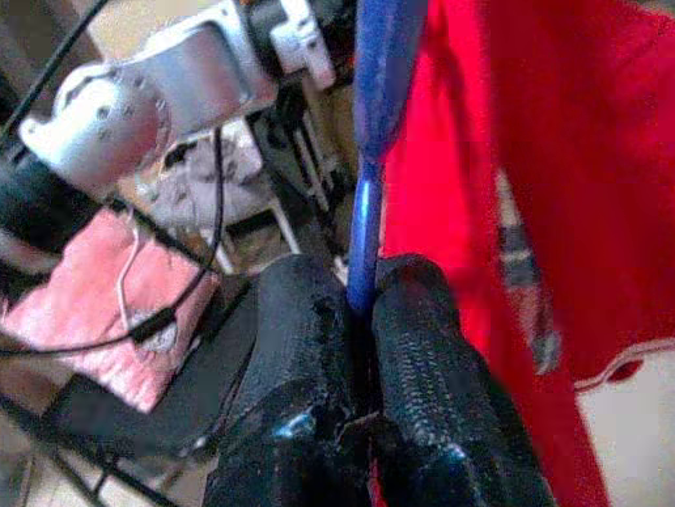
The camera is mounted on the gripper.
Input: For this image, is the camera closer to the point at (x=288, y=41) or not, when compared with the point at (x=397, y=377)? Answer yes or no.
Output: no
Input: For the log: distance between the point at (x=288, y=41) and the point at (x=49, y=339)? (Unit: centimetres) Tell me briefly.
Output: approx 73.3 cm
Input: How far does the camera sit from the point at (x=161, y=303)? (Unit: centimetres) Answer in a sentence.
Output: It's roughly 87.3 cm from the lens.
Input: Range to the point at (x=128, y=71)? (Unit: centimetres) Answer in a sentence.
Output: It's about 25.6 cm away.
